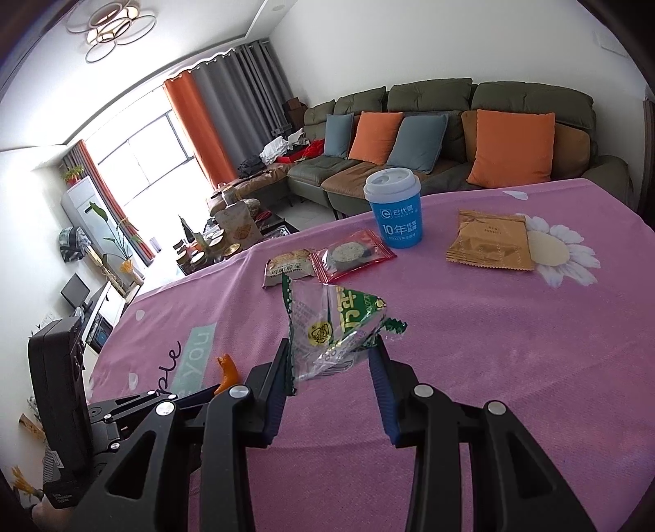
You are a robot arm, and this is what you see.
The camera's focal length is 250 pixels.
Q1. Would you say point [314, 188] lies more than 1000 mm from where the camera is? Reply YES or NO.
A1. YES

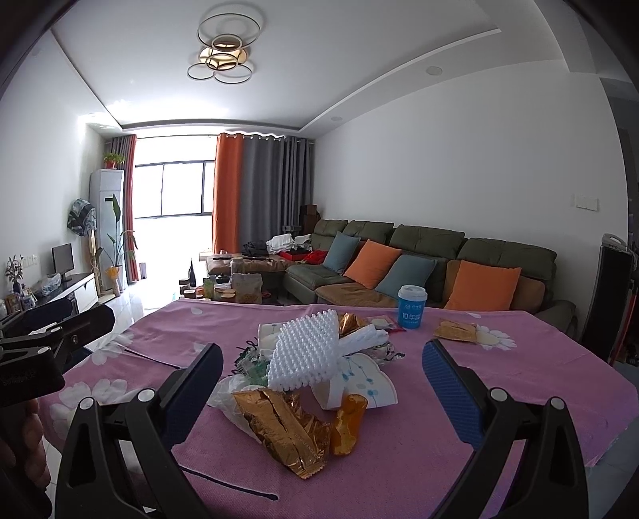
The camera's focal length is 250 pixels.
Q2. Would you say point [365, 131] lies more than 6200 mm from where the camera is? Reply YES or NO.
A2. NO

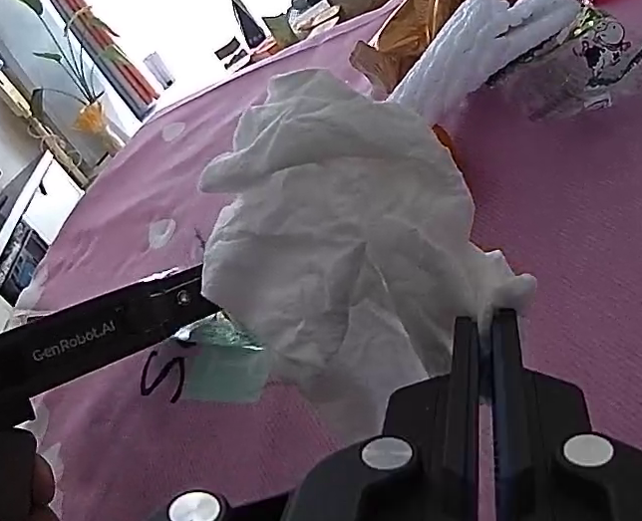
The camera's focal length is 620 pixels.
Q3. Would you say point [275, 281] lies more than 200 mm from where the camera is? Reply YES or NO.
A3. NO

